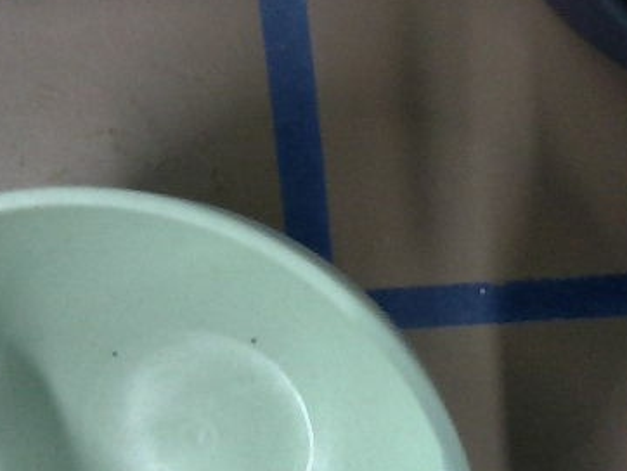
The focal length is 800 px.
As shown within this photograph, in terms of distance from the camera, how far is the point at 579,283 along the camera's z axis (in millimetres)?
173

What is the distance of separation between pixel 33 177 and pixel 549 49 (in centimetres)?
11.5

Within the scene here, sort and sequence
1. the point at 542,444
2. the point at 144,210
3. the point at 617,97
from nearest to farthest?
1. the point at 144,210
2. the point at 617,97
3. the point at 542,444

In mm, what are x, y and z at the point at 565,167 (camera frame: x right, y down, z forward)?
(54, -15, 167)

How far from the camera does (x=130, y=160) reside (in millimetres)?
181

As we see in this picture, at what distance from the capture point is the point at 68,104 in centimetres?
18.0

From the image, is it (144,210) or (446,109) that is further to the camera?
(446,109)

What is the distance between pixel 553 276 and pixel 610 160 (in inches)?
1.11

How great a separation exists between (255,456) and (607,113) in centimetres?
10.9

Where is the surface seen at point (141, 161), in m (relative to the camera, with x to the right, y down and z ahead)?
(-0.037, -0.016, 0.181)

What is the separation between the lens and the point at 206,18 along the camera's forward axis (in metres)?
0.171

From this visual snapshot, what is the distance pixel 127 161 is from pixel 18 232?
4.0cm

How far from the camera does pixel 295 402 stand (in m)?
0.181

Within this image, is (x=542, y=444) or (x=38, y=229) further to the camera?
(x=542, y=444)

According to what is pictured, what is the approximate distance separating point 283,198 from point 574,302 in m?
0.069

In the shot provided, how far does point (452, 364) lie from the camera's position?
182mm

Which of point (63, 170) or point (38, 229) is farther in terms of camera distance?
point (63, 170)

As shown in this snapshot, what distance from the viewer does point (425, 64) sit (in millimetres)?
167

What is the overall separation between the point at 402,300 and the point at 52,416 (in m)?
0.083

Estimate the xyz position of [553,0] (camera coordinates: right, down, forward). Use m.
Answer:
(0.048, -0.047, 0.157)

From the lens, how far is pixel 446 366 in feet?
0.600

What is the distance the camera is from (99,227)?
15.2 centimetres

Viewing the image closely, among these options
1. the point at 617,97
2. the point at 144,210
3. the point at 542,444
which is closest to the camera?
the point at 144,210
